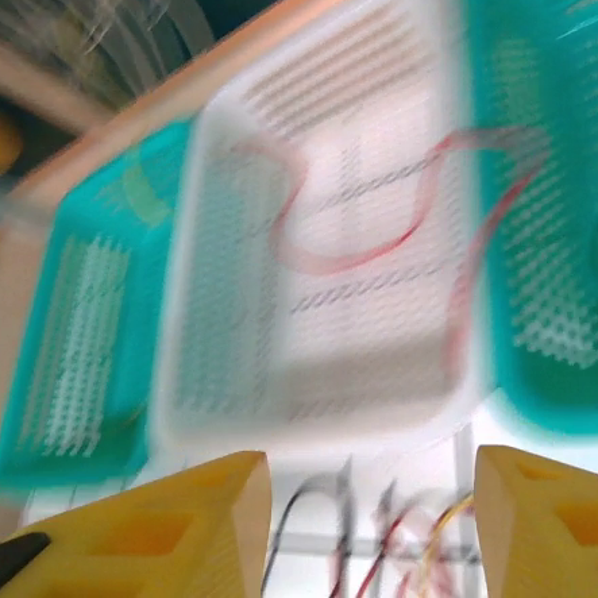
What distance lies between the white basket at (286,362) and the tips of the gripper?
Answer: 38.7 centimetres
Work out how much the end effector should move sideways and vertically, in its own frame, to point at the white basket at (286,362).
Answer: left: 6.6 centimetres / down: 20.4 centimetres
